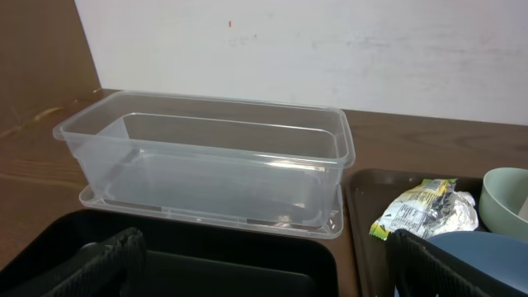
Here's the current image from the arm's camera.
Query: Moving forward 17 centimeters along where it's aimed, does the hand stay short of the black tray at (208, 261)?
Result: No
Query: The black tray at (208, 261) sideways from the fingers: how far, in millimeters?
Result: The off-center distance of the black tray at (208, 261) from the gripper centerline is 58 millimeters to the left.
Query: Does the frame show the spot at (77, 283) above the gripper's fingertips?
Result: No.
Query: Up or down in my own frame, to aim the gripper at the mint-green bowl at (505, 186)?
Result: For pointing at the mint-green bowl at (505, 186), the required vertical shift in the gripper's frame is down.
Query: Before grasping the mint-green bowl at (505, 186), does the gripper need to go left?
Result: No
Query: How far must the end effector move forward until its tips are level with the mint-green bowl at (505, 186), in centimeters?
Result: Only counting the approach direction, the mint-green bowl at (505, 186) is forward of the fingertip plane by 21.7 centimeters.
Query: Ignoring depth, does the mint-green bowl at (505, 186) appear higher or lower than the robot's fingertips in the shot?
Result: The mint-green bowl at (505, 186) is higher in the shot.
